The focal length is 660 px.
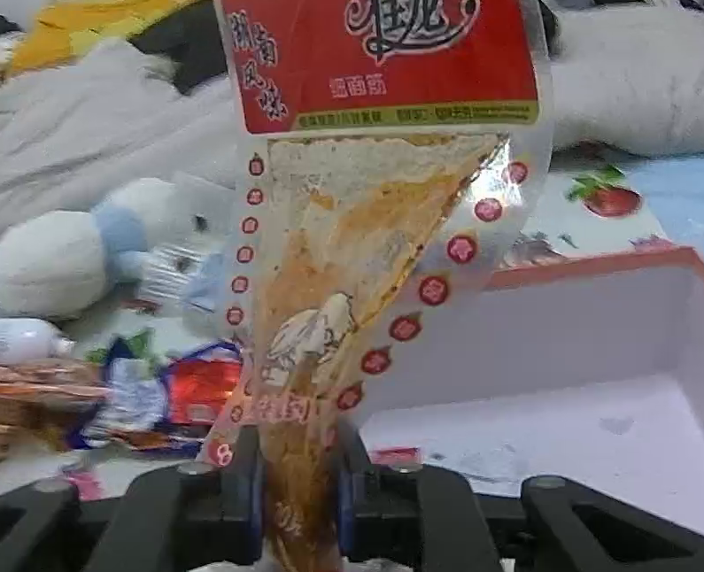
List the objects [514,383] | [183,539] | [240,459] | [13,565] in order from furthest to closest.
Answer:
[514,383], [240,459], [183,539], [13,565]

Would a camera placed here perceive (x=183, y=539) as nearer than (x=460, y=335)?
Yes

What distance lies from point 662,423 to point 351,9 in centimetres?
41.6

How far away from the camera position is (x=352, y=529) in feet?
0.303

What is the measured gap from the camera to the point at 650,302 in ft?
1.458

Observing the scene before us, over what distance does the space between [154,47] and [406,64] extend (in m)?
1.197

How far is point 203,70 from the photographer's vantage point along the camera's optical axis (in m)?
0.990

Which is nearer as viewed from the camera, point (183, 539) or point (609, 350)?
point (183, 539)

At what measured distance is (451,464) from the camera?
446mm

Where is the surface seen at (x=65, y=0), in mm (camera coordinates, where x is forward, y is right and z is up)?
(1844, -913, 934)

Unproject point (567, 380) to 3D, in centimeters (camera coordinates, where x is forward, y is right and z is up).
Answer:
(48.2, 16.5, -7.1)

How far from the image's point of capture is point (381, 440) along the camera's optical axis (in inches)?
18.59

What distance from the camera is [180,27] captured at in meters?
1.176

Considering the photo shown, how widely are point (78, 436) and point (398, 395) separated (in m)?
0.252

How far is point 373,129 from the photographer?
0.137 meters

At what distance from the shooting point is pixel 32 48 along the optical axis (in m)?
1.659

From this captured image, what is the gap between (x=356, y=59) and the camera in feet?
0.441

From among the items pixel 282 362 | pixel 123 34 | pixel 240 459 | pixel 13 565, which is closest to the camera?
pixel 13 565

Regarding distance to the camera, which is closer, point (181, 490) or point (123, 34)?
point (181, 490)

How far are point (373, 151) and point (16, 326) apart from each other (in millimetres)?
529

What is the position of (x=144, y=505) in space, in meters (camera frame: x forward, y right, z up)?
(0.083, -0.028, -0.030)

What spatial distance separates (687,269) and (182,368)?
0.392m

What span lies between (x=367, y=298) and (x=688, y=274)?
0.386 meters
